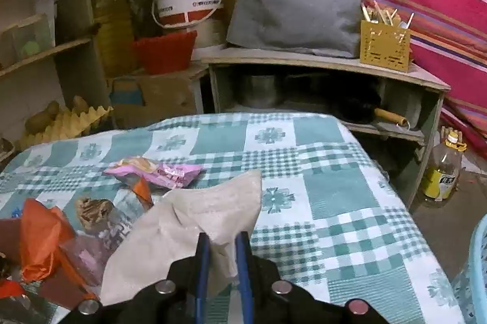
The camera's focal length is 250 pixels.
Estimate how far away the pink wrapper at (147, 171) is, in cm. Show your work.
Physical size: about 10.8 cm
Endpoints: (110, 166), (194, 178)
Apparent size = sqrt((194 - 110)^2 + (178 - 166)^2) = 85 px
Distance from the camera = focal length * physical size / apparent size = 250 * 10.8 / 85 = 31.8 cm
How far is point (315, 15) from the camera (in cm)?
61.6
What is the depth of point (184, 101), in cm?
70.2
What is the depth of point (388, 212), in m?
0.231
